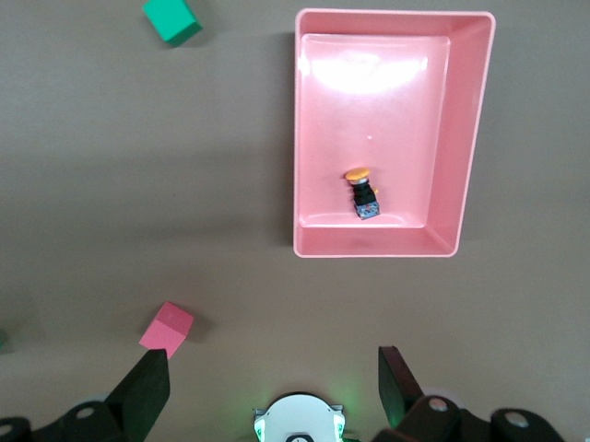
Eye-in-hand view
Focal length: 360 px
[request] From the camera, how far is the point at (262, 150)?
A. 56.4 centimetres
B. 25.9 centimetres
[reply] A
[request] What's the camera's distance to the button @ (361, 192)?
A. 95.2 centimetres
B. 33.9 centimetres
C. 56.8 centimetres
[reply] C
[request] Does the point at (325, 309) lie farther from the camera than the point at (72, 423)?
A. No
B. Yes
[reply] B
